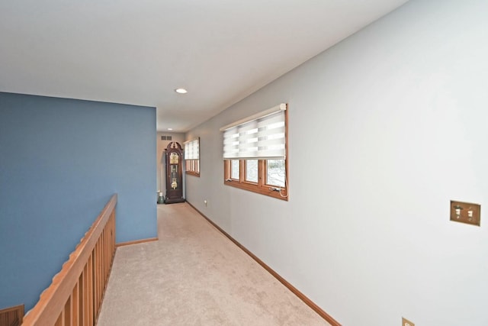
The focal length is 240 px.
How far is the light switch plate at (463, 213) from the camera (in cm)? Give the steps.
Edges: (449, 213), (480, 213)
Real span ≈ 15.2 cm
Span in the image = 480 - 449 = 31 px
Distance from the camera = focal length * real span / span in the image = 240 * 15.2 / 31 = 117.7 cm
